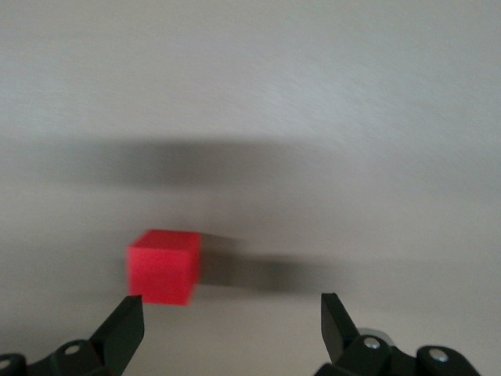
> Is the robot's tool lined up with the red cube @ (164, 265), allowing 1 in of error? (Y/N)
N
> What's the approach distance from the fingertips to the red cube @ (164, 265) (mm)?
13
